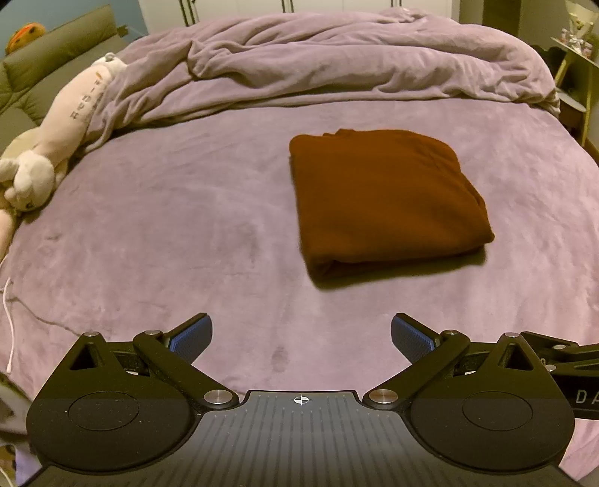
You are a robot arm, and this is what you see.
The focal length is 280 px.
The spot at pixel 120,159 and the lilac blanket at 169,232 sit about 13.7 inches from each other.
The folded rust-brown garment at 386,199 and the spot at pixel 383,396 sit about 10.5 inches from each other.
The spot at pixel 493,200 and the spot at pixel 261,200 sit about 13.8 inches from each other.
The spot at pixel 419,58 and the spot at pixel 128,118 sit about 30.1 inches from each other.
From the lens, the spot at pixel 128,118 is about 23.6 inches away.
